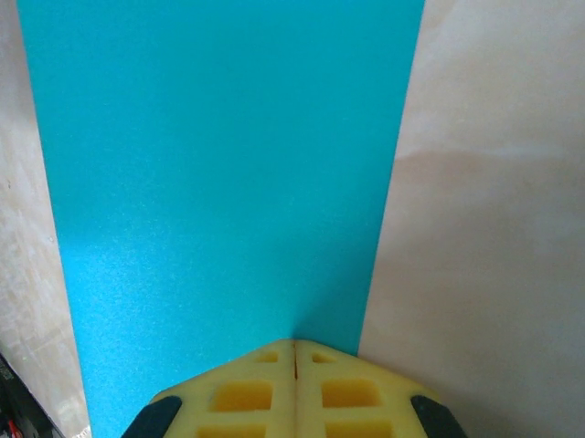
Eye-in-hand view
Please determine how far apart the point at (x=384, y=160) and the point at (x=398, y=374) are.
[A] 45 millimetres
[B] 99 millimetres
[C] 21 millimetres
Answer: A
Find the distance between the point at (x=126, y=374) and the point at (x=228, y=384).
[A] 98 millimetres
[B] 59 millimetres
Answer: A
Quick one: the point at (x=228, y=384) or the point at (x=130, y=304), which is farther out from the camera?
[A] the point at (x=228, y=384)
[B] the point at (x=130, y=304)
Answer: B
What's the depth to the point at (x=77, y=393)?
[A] 149 millimetres
[B] 226 millimetres
Answer: B
How far from the point at (x=77, y=393) is the point at (x=178, y=393)?
[A] 106 millimetres
[B] 213 millimetres
[C] 75 millimetres
[D] 151 millimetres
Answer: B
How far back from the lens is the point at (x=384, y=160)?
[A] 345 millimetres
[B] 66 millimetres
[C] 199 millimetres
[D] 115 millimetres
Answer: B
Work out how far the point at (x=178, y=393) is from the camera's viewpoint.
[A] 30 millimetres
[B] 65 millimetres
[C] 142 millimetres
Answer: B
From this vantage point, how far off is the point at (x=126, y=374)?
[A] 76 millimetres
[B] 145 millimetres
Answer: B
